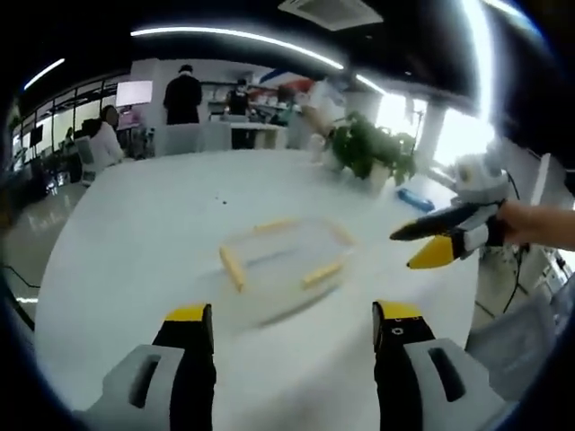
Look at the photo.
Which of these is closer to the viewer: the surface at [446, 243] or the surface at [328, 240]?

The surface at [446, 243]

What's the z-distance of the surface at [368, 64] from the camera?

308.6 cm

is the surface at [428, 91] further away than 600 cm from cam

No

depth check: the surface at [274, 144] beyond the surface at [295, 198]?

Yes

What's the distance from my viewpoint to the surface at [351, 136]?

66.0 cm

